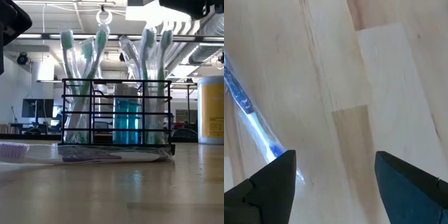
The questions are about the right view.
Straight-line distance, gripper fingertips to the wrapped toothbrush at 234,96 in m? 0.128 m
